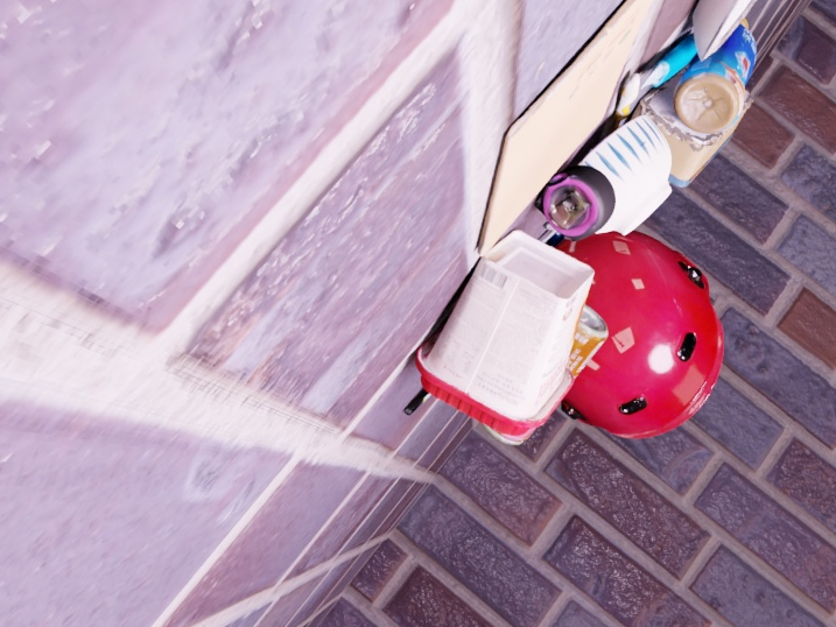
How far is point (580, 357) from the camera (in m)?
1.00
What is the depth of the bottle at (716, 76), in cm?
107.6
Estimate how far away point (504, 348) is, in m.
0.79
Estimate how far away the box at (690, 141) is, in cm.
109.9
